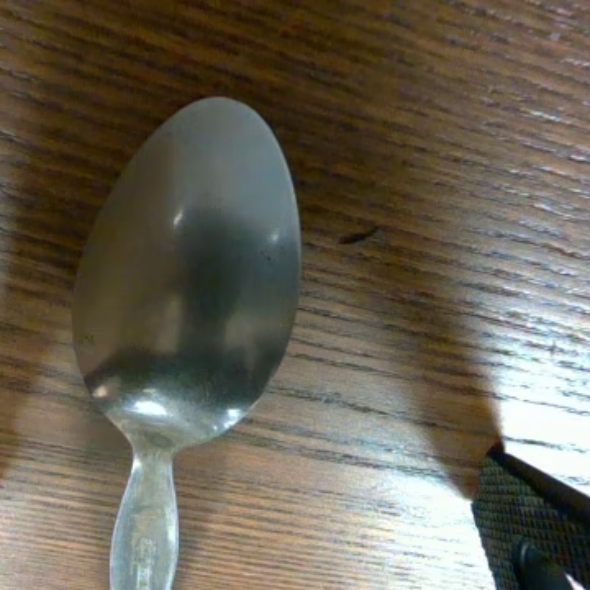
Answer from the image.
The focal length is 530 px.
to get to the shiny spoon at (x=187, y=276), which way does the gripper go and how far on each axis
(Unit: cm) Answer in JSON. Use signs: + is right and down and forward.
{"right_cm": -0.4, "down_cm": -4.6, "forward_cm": -1.3}
